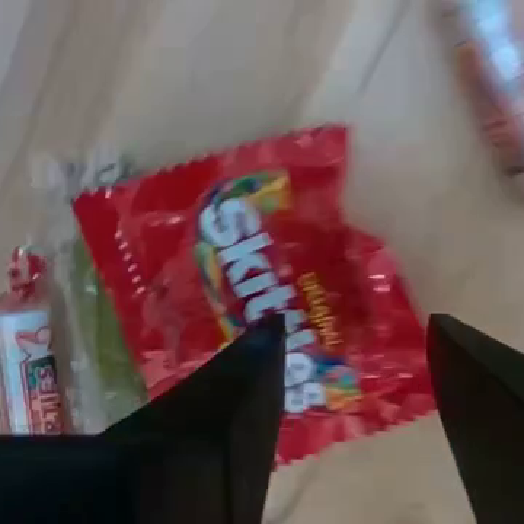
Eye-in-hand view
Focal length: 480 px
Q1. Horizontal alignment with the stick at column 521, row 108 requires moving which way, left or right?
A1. Right

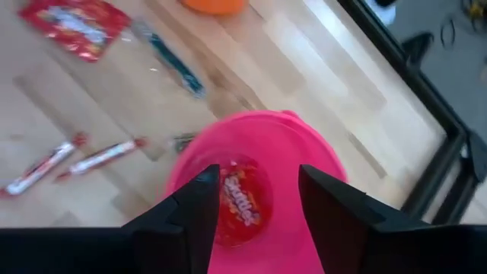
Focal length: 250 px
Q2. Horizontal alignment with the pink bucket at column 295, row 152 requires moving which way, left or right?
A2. Right

